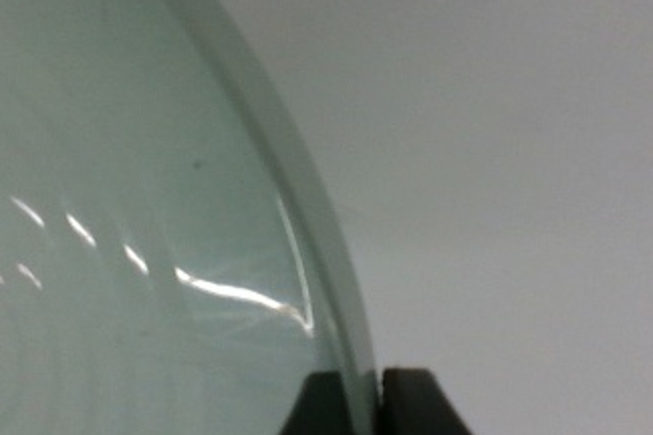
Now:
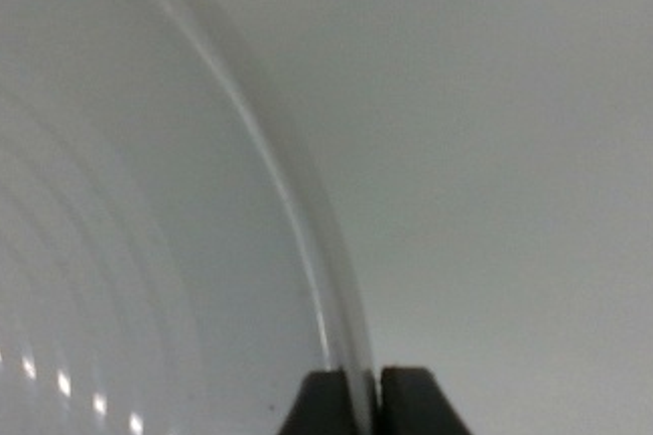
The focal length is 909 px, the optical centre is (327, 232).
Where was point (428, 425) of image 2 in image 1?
on the gripper
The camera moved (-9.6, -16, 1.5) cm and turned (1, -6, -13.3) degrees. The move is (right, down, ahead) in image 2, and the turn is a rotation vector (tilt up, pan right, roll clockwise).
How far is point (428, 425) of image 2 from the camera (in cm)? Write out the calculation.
Same point in image 1: it moves with the camera, so can't triangulate
Estimated depth ≈ 10.0 cm
